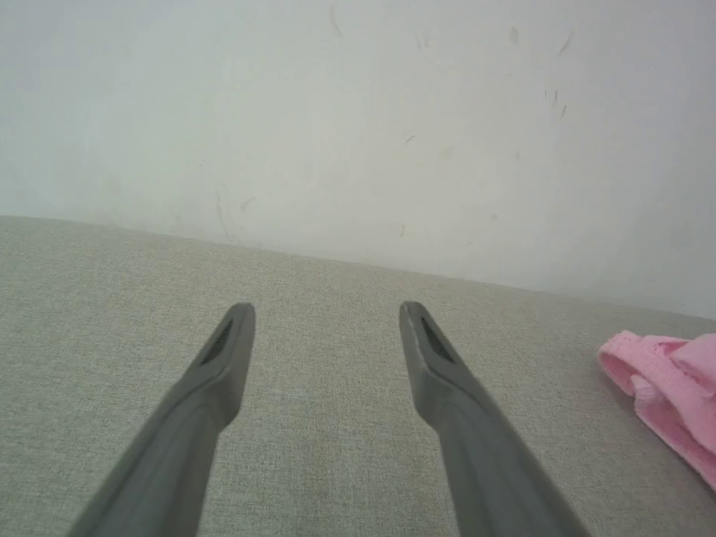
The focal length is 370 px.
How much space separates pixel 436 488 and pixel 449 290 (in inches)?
9.41

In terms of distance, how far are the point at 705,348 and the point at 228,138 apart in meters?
0.504

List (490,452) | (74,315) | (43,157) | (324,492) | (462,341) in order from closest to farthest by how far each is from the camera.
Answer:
1. (490,452)
2. (324,492)
3. (74,315)
4. (462,341)
5. (43,157)

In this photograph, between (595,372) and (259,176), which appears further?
(259,176)

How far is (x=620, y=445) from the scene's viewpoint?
0.873 feet

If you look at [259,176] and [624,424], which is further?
[259,176]

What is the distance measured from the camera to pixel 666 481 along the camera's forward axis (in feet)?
0.819

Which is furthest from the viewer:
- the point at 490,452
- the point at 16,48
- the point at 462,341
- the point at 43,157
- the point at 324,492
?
the point at 43,157

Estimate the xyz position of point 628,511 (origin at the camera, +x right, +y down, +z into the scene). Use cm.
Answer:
(16.1, 14.5, 22.5)

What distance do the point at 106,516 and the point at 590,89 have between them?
577 millimetres

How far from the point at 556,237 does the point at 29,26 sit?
0.730 m

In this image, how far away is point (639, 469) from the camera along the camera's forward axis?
0.829 ft

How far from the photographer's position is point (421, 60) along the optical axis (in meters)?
0.431

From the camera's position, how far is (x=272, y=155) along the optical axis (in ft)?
1.587

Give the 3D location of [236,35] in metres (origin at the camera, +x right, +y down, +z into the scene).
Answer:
(-0.135, -0.260, 0.404)

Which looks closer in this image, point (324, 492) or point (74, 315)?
point (324, 492)

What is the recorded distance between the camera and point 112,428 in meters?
0.196

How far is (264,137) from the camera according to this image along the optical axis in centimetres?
46.9

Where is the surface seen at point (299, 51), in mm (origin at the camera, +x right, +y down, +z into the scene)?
(-67, -246, 417)

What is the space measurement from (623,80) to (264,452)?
1.833ft

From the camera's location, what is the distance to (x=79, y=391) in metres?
0.211

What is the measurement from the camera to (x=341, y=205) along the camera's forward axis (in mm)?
529

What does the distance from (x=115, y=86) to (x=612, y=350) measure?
57.8 cm
